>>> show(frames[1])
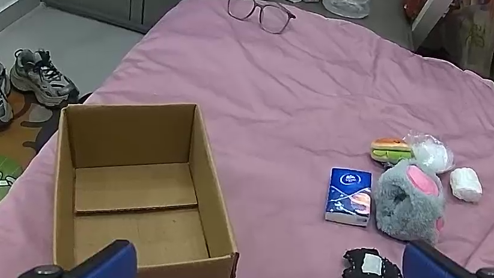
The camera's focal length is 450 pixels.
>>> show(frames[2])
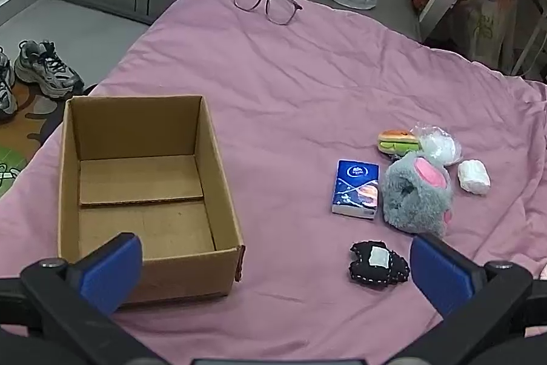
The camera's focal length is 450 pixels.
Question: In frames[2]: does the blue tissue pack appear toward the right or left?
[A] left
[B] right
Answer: [B]

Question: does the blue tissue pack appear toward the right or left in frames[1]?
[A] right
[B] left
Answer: [A]

